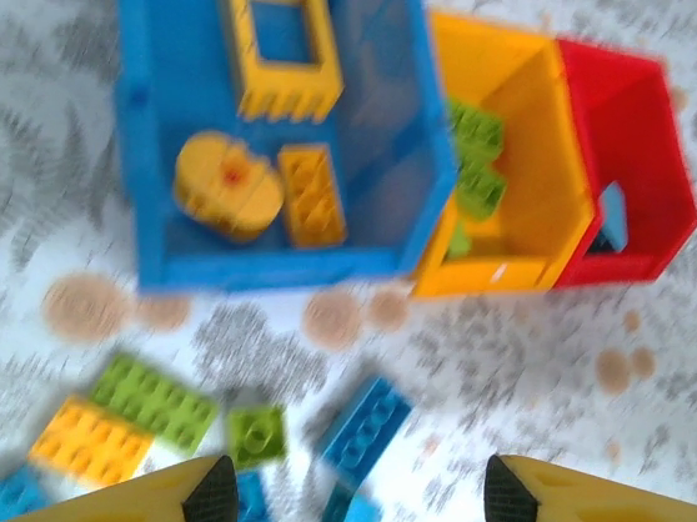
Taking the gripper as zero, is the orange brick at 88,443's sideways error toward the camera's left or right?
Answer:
Left.
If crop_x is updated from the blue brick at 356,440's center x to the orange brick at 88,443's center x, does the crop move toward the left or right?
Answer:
Left.
